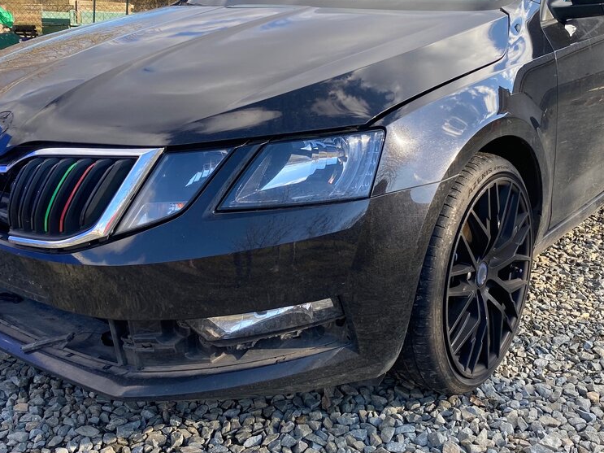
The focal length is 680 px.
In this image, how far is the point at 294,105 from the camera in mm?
1744

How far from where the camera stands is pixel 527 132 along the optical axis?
223 cm

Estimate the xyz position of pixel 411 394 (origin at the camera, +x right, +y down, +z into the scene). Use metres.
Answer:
(0.36, 0.55, 2.26)

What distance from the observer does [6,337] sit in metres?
2.04

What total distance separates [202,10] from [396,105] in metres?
1.35

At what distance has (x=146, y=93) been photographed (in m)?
1.86

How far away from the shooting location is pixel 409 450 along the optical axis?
2.02 metres

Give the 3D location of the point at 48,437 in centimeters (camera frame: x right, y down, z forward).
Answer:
(-75, 62, 212)

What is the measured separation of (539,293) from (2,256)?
2150mm

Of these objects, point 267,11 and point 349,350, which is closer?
point 349,350

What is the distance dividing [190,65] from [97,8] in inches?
1014

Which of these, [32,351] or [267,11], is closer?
[32,351]

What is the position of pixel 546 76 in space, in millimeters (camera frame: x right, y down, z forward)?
(868, -532, 2344)

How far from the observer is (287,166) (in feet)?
5.65

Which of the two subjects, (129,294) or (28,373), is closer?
(129,294)

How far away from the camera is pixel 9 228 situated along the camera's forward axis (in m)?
1.92

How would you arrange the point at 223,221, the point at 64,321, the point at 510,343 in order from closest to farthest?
the point at 223,221 < the point at 64,321 < the point at 510,343

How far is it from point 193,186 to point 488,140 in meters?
0.93

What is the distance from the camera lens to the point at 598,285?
3045 mm

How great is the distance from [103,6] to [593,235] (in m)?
25.6

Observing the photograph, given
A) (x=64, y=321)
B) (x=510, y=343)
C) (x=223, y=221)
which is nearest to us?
(x=223, y=221)

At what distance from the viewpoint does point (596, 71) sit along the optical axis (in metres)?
2.68

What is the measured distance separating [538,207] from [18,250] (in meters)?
1.72
